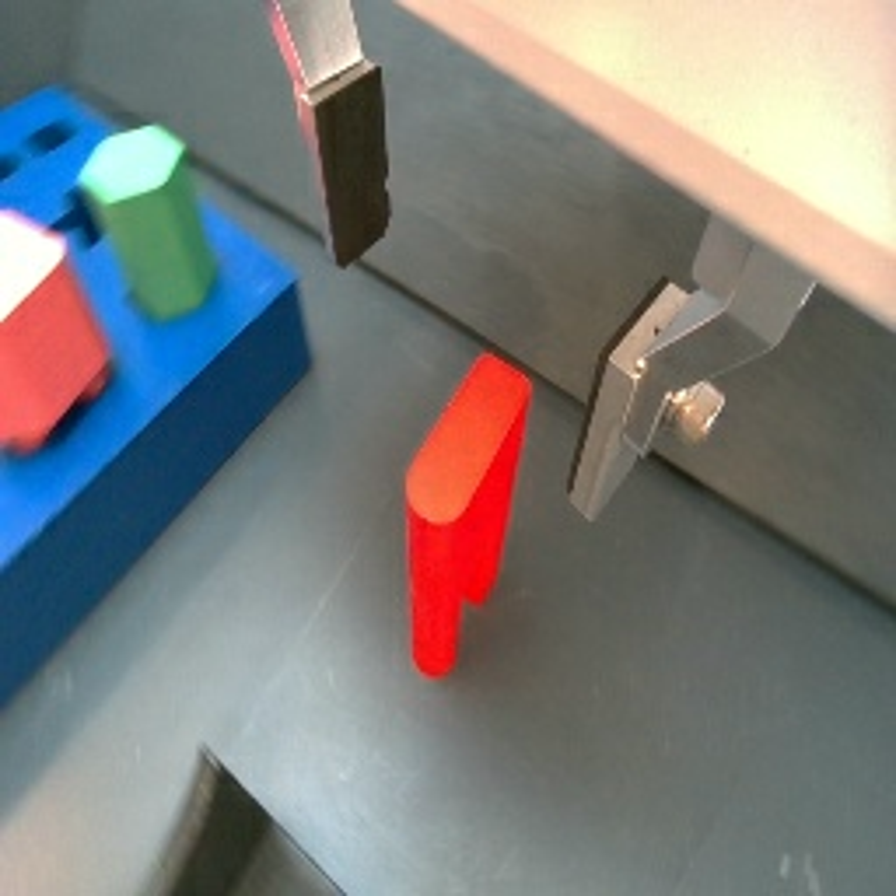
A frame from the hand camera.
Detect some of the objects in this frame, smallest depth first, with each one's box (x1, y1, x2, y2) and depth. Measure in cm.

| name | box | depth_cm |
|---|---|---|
| red plastic block | [406, 354, 532, 676] | 16.0 |
| red plastic block | [0, 210, 108, 452] | 21.0 |
| blue plastic box | [0, 88, 308, 704] | 22.0 |
| green hexagonal peg | [77, 126, 217, 318] | 22.2 |

